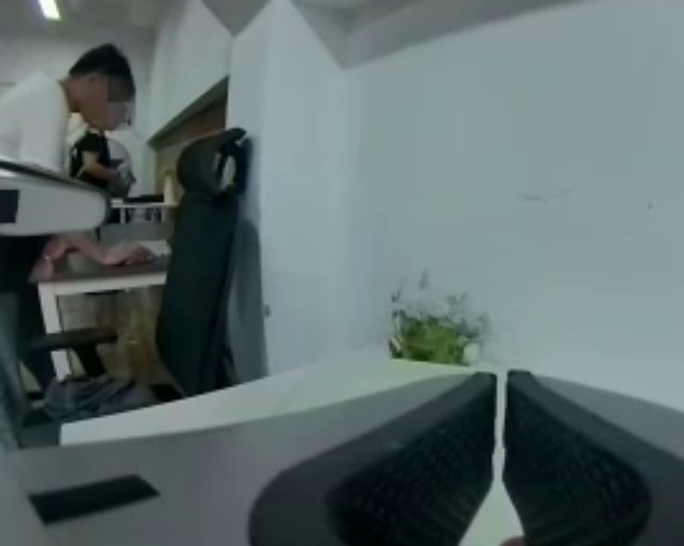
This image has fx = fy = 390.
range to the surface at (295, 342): 101 centimeters.
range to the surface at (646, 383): 38 centimeters.
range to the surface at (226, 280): 81 centimeters.
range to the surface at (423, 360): 59 centimeters.
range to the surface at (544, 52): 43 centimeters.
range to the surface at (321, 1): 81 centimeters.
